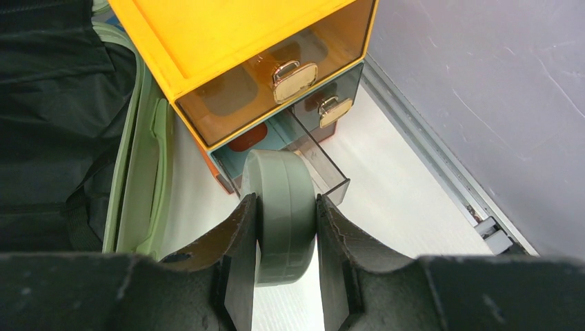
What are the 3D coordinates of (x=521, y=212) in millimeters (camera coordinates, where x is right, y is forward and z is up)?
(299, 383, -59)

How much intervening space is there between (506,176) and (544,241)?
94 mm

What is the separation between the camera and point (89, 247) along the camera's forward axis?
318 mm

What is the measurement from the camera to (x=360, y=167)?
0.40 metres

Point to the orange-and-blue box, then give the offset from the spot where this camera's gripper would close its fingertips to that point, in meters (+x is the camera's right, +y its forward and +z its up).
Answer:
(227, 34), offset (-0.040, 0.047, 0.104)

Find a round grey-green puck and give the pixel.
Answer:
[276,176]

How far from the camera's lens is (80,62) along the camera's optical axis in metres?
0.39

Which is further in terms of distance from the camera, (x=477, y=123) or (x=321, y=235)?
(x=477, y=123)

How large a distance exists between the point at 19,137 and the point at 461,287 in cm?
55.6

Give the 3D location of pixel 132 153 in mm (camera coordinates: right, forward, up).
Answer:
(-154, 288, 13)

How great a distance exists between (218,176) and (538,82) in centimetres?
34.6

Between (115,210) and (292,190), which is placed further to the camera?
(115,210)

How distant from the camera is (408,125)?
437mm

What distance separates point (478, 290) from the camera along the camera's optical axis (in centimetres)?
3.1

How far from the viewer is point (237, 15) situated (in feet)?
0.66

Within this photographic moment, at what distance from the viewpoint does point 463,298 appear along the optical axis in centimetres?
3.1

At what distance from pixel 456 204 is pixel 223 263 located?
400 millimetres

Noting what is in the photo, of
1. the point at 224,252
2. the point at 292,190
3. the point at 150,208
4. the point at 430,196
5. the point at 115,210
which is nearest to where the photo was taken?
the point at 224,252

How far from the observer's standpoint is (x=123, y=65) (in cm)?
39.3
